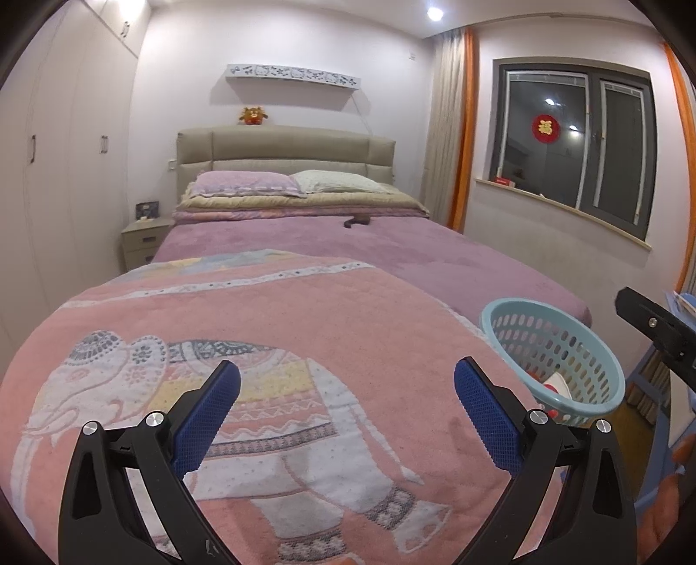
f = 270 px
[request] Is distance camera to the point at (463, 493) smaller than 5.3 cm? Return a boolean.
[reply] False
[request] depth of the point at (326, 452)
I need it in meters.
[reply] About 0.146 m
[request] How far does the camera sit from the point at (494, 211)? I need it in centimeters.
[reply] About 195.1 cm
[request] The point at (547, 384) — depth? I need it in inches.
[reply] About 13.1 in
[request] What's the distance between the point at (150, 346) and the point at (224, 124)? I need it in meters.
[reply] About 2.197 m
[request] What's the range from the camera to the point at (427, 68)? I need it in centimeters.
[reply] About 207.9 cm
